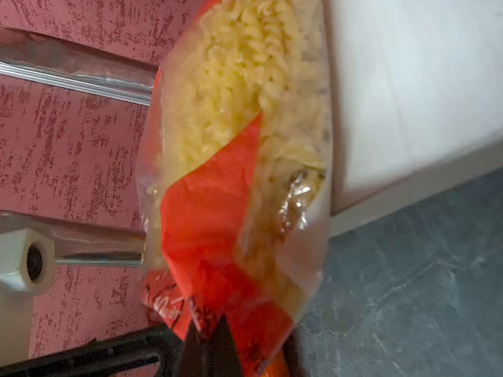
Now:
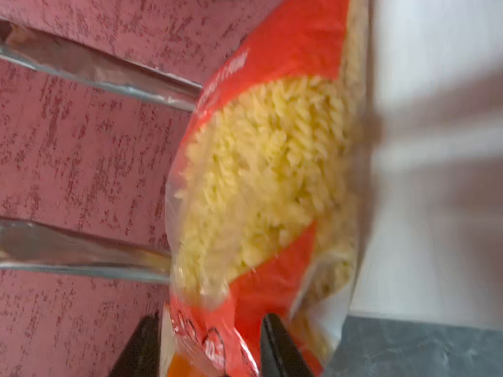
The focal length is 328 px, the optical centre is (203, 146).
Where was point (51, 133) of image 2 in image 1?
[47, 152]
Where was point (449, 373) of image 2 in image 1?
[458, 292]
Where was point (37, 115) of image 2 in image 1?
[32, 136]
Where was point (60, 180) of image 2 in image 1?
[58, 199]
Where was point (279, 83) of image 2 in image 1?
[229, 0]
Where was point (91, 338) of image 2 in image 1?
hidden
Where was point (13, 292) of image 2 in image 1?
hidden
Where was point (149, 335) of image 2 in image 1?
on the gripper
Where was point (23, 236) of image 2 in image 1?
out of view
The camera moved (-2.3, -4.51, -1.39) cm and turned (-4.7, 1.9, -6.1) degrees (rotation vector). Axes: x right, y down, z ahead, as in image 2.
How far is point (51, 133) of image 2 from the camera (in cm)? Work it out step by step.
In image 1: (47, 152)
Lens distortion: small
With the camera's turn undone = (47, 152) rotated by (4.7, -1.9, 6.1) degrees = (35, 107)
Parallax in y = 107 - 133 = -26 px
Pixels from centre = 107 - 146 = -39 px
Depth = (focal length · move down - pixels from centre · move ahead) / parallax = (328 · (-4.51) - (-39) · (-1.39)) / (-26) = (-1479.28 - 54.21) / (-26) = -1533.49 / (-26) = 59.0 cm
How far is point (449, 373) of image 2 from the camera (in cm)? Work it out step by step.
In image 1: (458, 292)
Lens distortion: small, but non-square pixels can throw off triangulation
Depth by eye ≈ 15.2 cm
